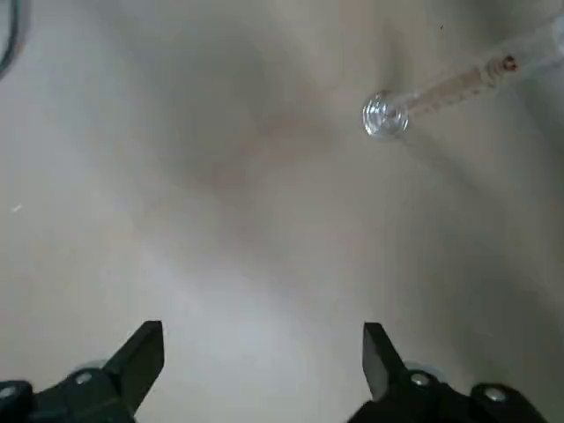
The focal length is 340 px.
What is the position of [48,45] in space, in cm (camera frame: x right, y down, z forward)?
(-25.4, -18.5, 36.7)

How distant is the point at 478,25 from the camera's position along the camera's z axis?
43.6 cm

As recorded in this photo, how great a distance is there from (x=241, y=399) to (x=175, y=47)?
443 millimetres

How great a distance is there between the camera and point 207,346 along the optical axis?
1.418ft

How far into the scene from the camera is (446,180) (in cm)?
45.4

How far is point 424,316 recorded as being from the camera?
47.2 cm

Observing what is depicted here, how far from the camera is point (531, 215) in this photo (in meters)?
0.479

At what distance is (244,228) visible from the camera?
1.384 feet

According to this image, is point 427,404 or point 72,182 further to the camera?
point 72,182

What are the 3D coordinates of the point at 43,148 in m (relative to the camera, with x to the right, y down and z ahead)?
(-0.268, -0.076, 0.378)

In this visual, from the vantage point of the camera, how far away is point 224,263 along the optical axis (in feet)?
1.388

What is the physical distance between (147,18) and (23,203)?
25.0 cm

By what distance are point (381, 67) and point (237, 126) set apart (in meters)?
0.194

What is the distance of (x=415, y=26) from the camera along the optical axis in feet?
1.392

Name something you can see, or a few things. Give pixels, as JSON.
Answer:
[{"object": "cylinder", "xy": [440, 87]}]

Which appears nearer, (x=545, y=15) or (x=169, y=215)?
(x=169, y=215)

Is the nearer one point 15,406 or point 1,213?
point 15,406

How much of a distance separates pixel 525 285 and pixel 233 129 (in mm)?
464
